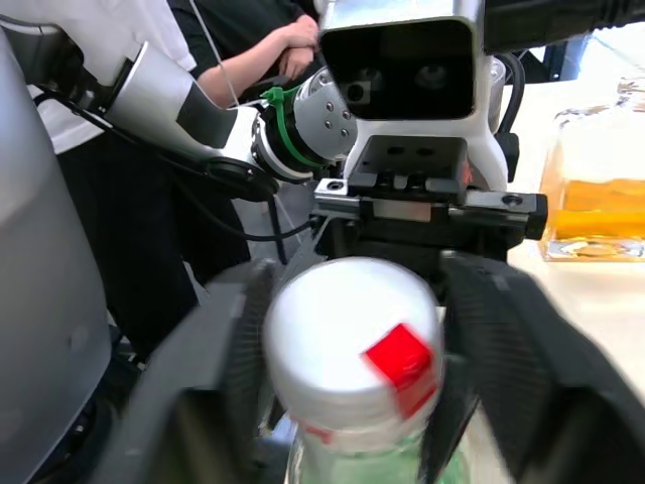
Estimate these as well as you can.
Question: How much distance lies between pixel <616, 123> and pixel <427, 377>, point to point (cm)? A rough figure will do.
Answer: Approx. 29 cm.

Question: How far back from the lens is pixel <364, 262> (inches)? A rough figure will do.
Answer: Approx. 4 in.

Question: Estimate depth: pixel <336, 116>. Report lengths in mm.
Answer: Approx. 236 mm.

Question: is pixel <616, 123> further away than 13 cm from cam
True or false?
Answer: True.

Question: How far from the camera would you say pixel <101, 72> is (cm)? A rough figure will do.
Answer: Approx. 26 cm.

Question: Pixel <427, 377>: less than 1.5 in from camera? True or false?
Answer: False.

